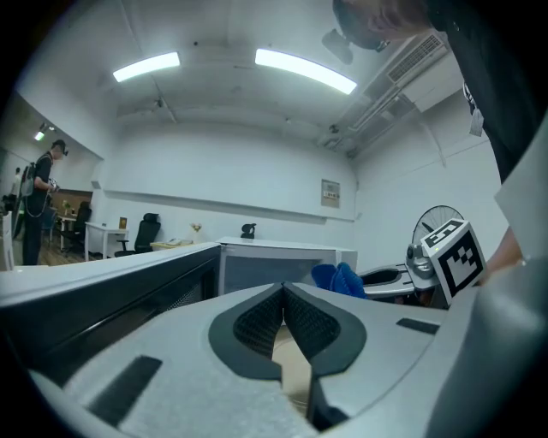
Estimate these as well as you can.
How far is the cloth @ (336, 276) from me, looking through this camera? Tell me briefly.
Roughly 15 centimetres from the viewpoint.

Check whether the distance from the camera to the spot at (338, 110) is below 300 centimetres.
Yes.

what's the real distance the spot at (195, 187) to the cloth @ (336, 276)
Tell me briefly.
They're about 238 centimetres apart.

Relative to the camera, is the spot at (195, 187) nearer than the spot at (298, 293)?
No.

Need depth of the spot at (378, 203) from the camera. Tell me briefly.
It's about 201 centimetres away.

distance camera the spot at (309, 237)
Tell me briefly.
237 centimetres from the camera.

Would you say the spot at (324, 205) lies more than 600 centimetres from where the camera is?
No.

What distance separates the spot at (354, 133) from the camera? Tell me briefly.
Close to 202 centimetres.

